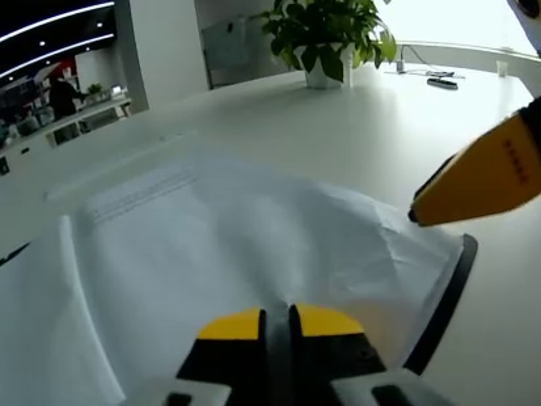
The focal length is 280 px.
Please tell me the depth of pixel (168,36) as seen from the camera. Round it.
2.3 m
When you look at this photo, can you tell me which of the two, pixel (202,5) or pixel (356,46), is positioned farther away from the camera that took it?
Pixel (202,5)
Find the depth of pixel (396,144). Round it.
0.3 m
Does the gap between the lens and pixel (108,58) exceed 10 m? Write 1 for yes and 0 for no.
0
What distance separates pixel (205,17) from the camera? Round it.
3.2 m
